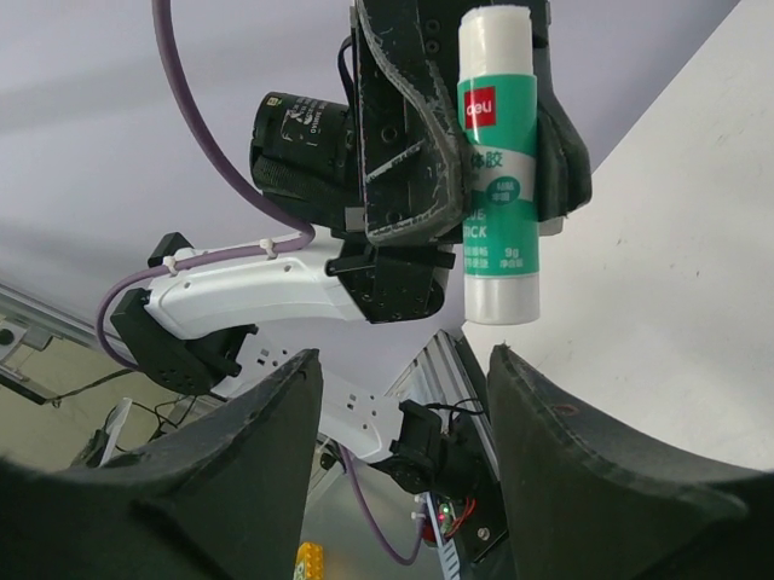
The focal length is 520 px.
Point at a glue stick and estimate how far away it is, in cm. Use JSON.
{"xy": [496, 45], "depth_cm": 12.0}
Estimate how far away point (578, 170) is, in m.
0.12
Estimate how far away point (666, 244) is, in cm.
58.7
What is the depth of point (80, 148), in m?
0.69
